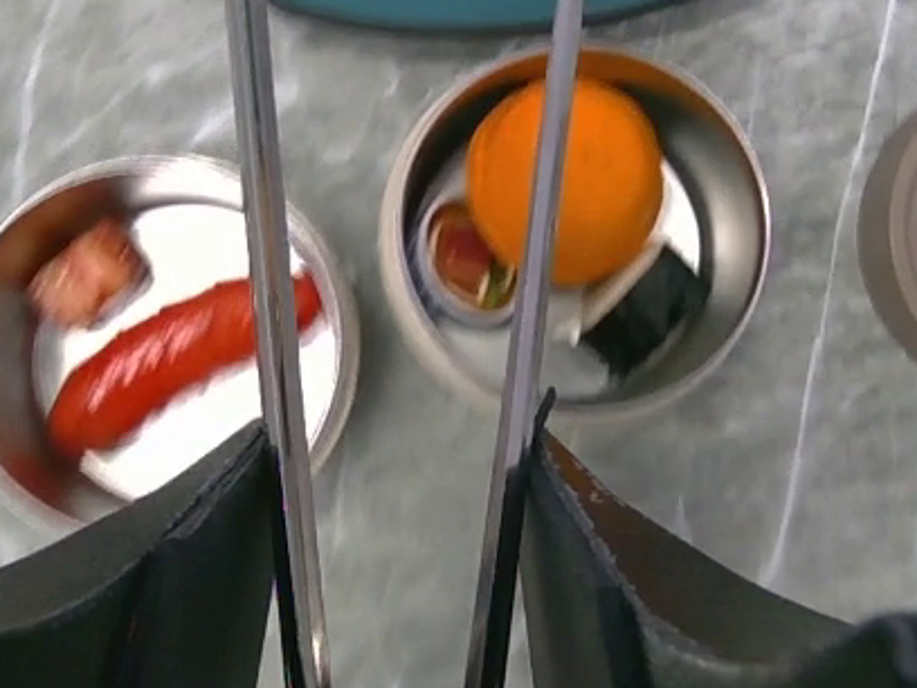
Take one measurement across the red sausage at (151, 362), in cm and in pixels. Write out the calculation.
Real span: about 2.5 cm
Edges: (130, 329), (174, 397)
Apparent span = sqrt((174 - 130)^2 + (397 - 329)^2) = 81 px
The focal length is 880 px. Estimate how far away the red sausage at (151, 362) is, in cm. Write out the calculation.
Depth = focal length * real span / apparent span = 880 * 2.5 / 81 = 27.2 cm
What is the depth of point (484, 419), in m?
0.304
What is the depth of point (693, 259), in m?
0.280
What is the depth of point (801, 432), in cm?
30.8
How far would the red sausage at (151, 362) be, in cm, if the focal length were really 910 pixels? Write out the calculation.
Depth = focal length * real span / apparent span = 910 * 2.5 / 81 = 28.1 cm
